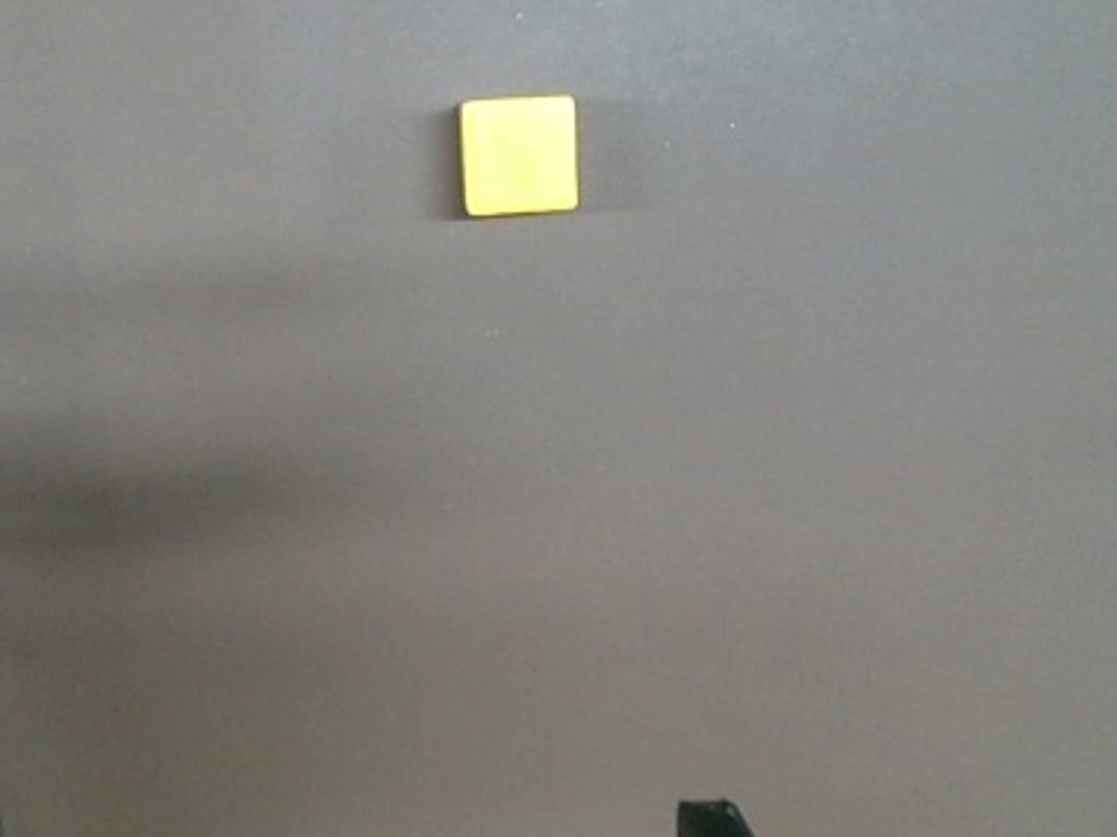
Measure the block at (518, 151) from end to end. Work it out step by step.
Actual size ≈ 5.1 cm
Opposite edges: (516, 97), (522, 212)
Apparent size = √((522 - 516)² + (212 - 97)²) = 115 px
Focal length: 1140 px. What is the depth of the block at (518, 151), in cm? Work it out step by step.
Distance from the camera = focal length × actual size / apparent size = 1140 × 5.1 / 115 = 50.6 cm
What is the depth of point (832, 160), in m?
0.549
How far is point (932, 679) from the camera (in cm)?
61.8
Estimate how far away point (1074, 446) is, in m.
0.583
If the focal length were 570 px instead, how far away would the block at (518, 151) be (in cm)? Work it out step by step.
Distance from the camera = focal length × actual size / apparent size = 570 × 5.1 / 115 = 25.3 cm
